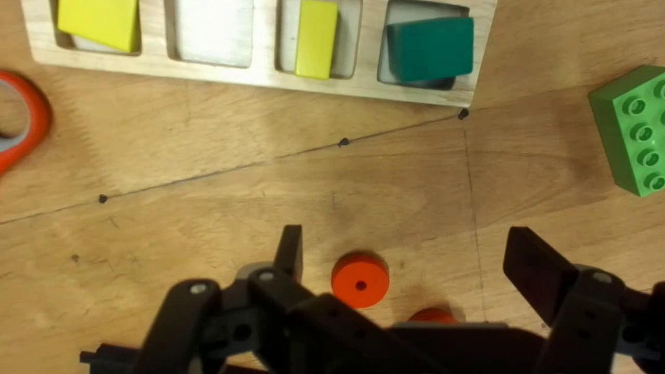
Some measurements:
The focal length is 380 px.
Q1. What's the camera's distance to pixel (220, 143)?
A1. 21.0 cm.

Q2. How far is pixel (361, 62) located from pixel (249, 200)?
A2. 10.1 cm.

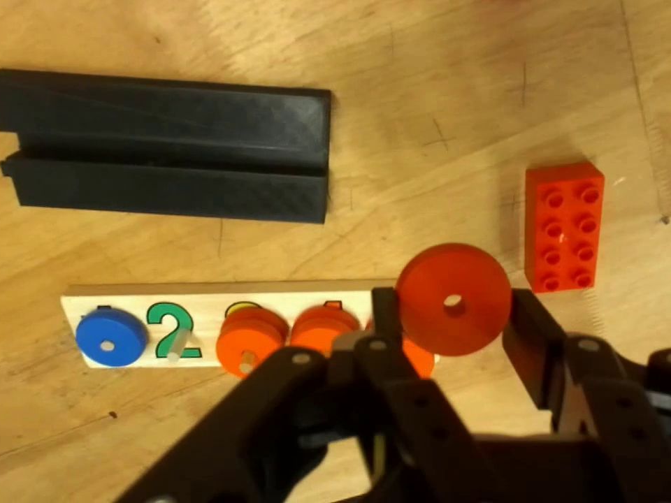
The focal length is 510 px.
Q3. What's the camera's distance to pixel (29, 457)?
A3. 37.7 cm.

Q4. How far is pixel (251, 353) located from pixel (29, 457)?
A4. 22.1 cm.

